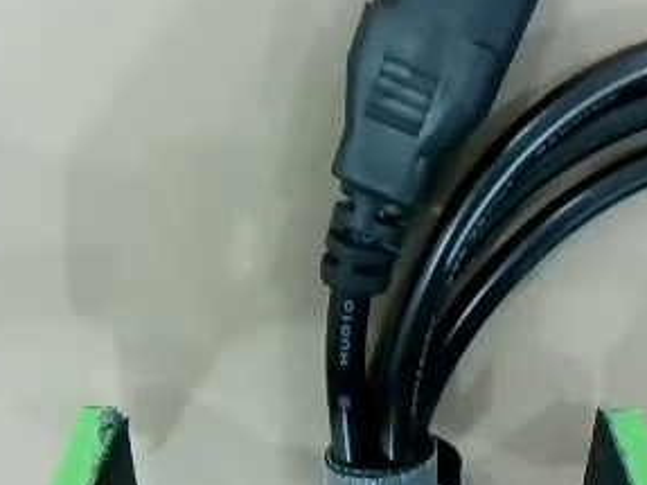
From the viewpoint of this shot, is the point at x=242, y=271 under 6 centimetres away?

no

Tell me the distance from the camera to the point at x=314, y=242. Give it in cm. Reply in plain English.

Looks like 14.1 centimetres.

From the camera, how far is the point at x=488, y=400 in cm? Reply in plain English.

About 14.8 centimetres from the camera.

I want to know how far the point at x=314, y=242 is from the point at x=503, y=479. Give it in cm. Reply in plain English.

About 6.1 centimetres.

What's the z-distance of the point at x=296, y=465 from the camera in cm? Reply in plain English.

The point at x=296, y=465 sits about 15.5 centimetres away.

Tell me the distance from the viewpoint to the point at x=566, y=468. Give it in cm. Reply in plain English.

The point at x=566, y=468 sits about 15.1 centimetres away.

